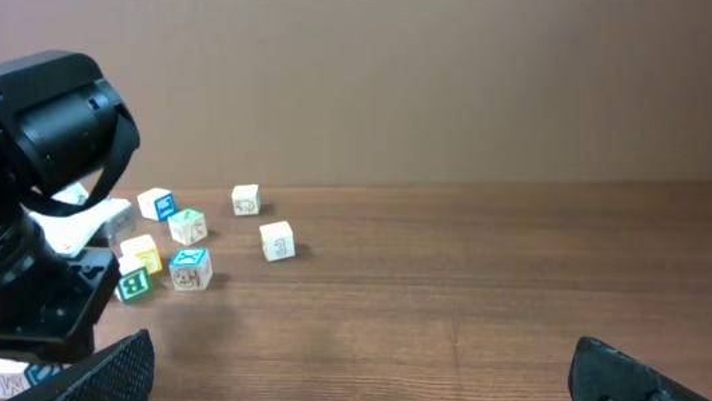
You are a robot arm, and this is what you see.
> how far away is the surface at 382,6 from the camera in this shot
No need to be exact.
The surface at 382,6 sits about 0.54 m away.
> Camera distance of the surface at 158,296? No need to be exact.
Depth: 0.41 m.
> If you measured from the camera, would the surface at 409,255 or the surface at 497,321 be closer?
The surface at 497,321 sits closer.
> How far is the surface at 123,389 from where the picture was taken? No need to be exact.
About 0.08 m from the camera.
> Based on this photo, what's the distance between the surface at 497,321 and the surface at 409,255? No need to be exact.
roughly 0.12 m
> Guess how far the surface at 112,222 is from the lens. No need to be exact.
That's 0.33 m.
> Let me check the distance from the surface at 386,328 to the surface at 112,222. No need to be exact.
That's roughly 0.23 m.
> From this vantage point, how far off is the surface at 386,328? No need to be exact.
Around 0.37 m.
